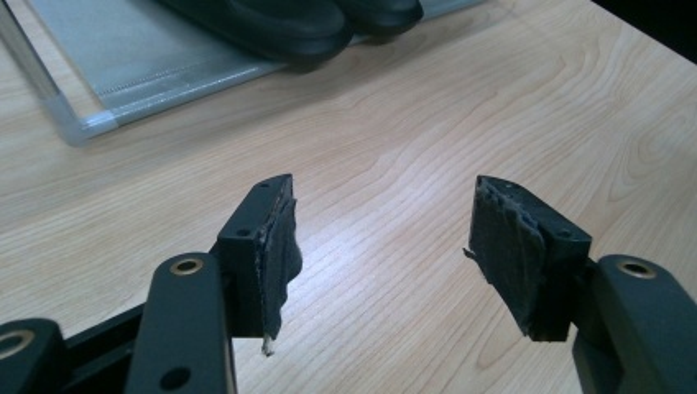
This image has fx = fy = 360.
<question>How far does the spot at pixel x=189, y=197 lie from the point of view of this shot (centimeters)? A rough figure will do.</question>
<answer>20 cm</answer>
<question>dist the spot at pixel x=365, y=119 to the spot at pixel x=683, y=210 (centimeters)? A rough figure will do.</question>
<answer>27 cm</answer>
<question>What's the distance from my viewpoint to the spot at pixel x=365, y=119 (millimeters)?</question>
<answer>268 mm</answer>
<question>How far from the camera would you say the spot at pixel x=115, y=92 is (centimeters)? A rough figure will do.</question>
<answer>22 cm</answer>
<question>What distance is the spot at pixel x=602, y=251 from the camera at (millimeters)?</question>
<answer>244 mm</answer>
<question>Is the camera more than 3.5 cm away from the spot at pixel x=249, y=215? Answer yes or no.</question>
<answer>yes</answer>
